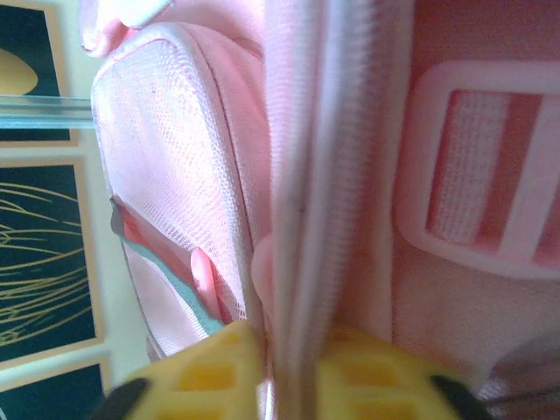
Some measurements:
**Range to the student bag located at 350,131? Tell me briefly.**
About 6.6 cm from the camera.

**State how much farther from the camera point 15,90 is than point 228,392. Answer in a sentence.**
The gap is 47.6 cm.

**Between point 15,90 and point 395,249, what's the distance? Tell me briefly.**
Just about 67.2 cm.

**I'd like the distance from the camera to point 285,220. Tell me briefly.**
Looks like 7.5 cm.

